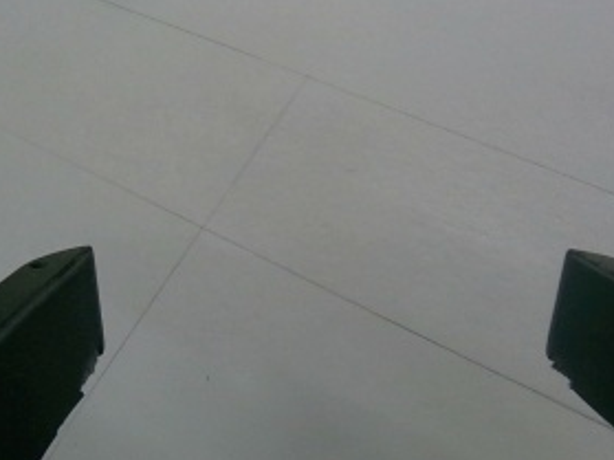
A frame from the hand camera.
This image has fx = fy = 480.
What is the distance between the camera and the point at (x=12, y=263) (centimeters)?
18.5
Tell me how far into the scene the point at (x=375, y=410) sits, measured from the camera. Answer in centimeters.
16.5
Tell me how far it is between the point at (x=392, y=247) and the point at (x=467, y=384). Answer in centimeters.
5.7
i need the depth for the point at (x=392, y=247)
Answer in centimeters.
19.3
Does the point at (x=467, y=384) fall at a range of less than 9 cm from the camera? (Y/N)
N.
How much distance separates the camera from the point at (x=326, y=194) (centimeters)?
20.3
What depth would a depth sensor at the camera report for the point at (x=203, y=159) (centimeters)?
21.0
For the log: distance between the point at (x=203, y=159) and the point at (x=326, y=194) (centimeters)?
5.7
